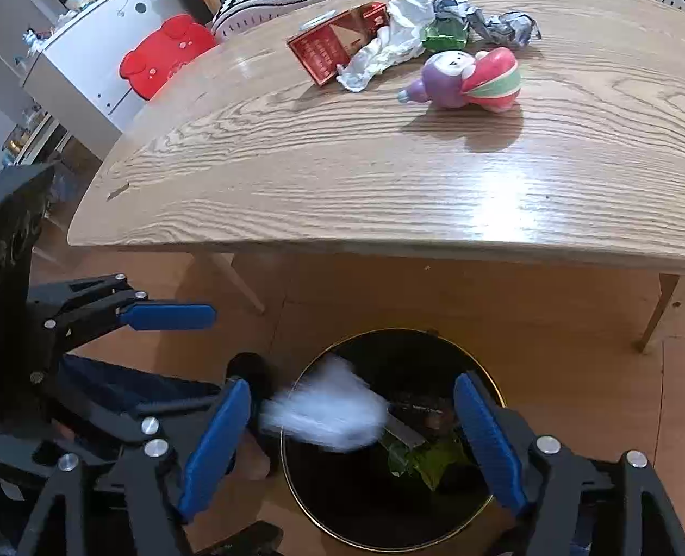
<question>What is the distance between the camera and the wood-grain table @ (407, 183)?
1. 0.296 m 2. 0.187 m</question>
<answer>2. 0.187 m</answer>
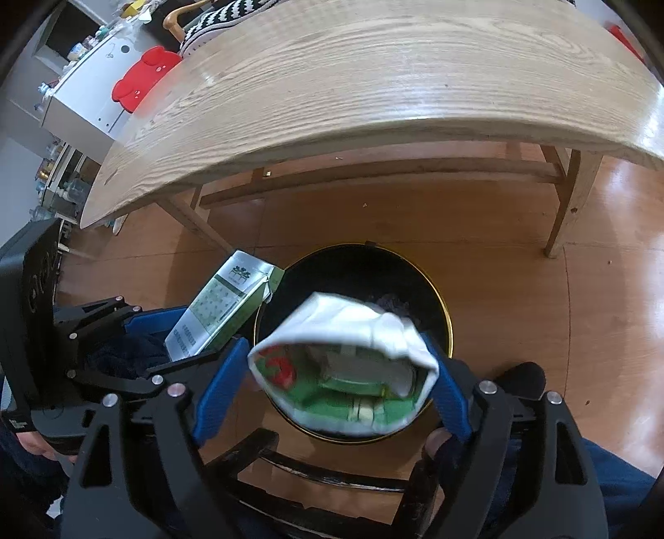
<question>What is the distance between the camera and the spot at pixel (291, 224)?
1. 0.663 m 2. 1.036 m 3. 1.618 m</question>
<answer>1. 0.663 m</answer>
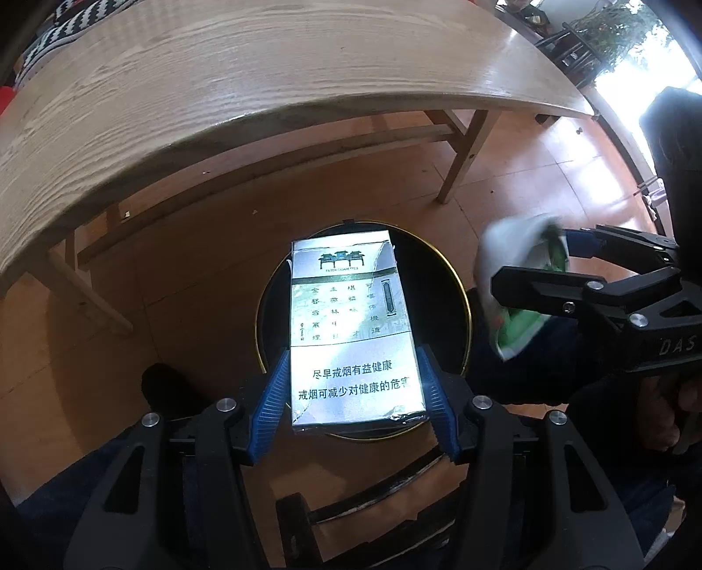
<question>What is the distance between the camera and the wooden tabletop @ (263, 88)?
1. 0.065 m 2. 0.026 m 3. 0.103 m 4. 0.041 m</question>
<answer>3. 0.103 m</answer>
